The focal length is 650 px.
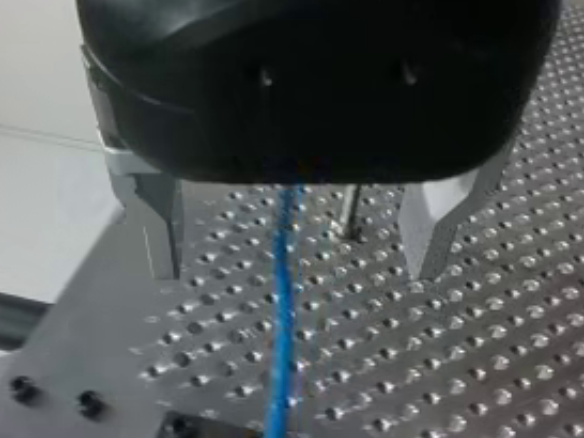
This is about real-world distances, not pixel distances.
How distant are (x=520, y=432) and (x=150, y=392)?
0.521ft

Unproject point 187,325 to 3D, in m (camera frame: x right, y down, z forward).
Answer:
(-0.050, 0.052, 0.310)

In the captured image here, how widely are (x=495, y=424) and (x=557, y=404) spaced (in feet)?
0.110

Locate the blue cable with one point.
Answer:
(281,315)

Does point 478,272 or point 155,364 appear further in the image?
point 478,272

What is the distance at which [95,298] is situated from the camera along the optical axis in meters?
0.318

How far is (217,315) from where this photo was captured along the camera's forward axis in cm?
31.8

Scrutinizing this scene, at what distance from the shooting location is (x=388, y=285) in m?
0.348

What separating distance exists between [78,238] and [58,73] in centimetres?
42.0

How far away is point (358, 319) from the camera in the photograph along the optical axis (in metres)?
0.326

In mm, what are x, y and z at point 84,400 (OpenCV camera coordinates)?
(-87, 76, 267)

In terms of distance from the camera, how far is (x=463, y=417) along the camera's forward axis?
0.286 metres

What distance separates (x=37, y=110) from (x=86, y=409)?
1492mm

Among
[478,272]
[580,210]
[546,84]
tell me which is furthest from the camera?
[546,84]

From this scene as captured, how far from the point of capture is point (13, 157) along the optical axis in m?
1.597

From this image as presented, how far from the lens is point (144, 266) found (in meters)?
0.340

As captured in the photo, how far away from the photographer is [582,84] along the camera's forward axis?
1.862 ft

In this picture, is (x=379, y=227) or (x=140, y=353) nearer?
(x=140, y=353)
